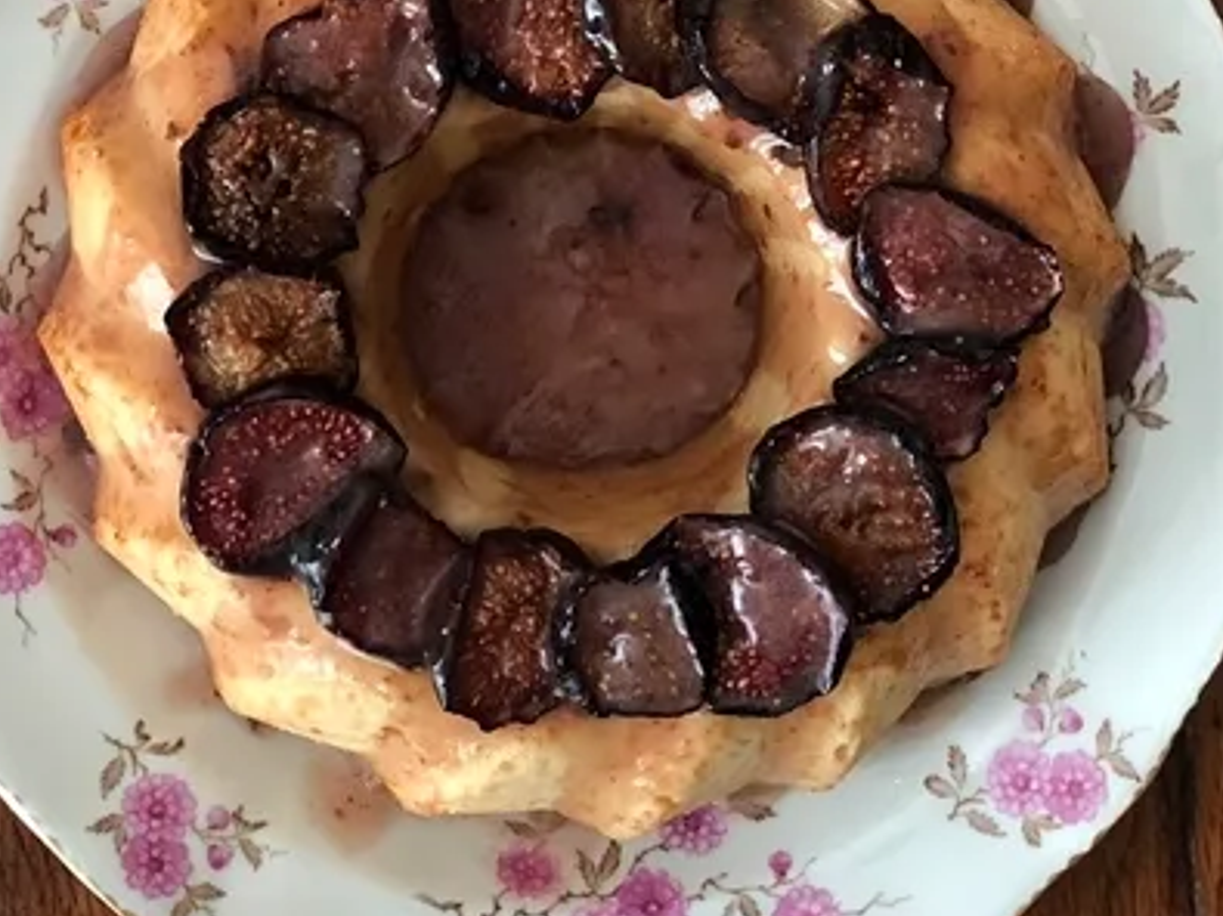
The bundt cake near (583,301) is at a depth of 62.5 cm.
